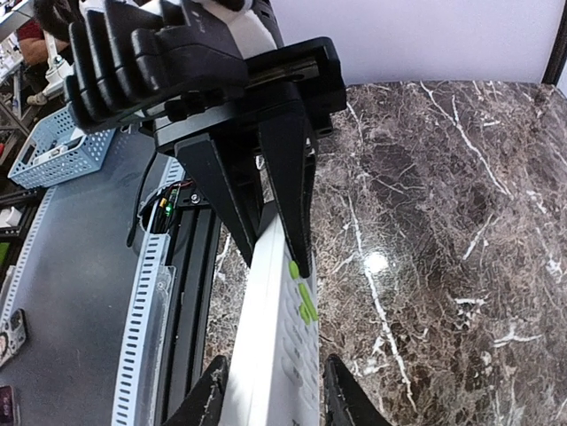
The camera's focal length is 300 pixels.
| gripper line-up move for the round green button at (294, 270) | Right: 0.008 m; up: 0.009 m. |
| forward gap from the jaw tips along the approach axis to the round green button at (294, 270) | 0.045 m. |
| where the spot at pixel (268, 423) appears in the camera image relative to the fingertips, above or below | Below. |
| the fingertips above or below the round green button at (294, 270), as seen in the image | Below. |
